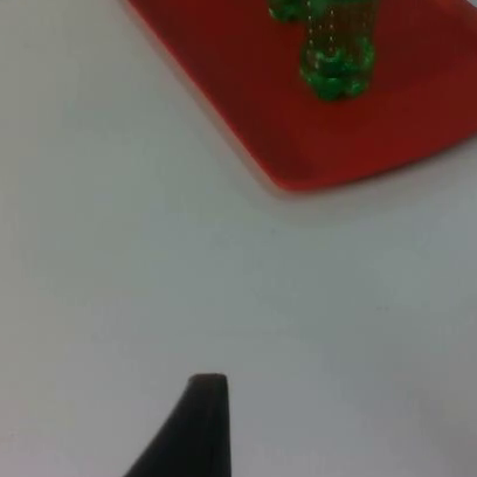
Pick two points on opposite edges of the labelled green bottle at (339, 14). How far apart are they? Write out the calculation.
Actual size ≈ 5.1 cm
Edges: (306, 14), (375, 16)
Size in the image = √((375 - 306)² + (16 - 14)²) = 69 px
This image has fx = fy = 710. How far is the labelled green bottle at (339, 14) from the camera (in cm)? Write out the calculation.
Depth = focal length · actual size / size in the image = 710 · 5.1 / 69 = 52.5 cm
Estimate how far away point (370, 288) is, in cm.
47.2
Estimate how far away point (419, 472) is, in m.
0.394
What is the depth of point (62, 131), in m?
0.583
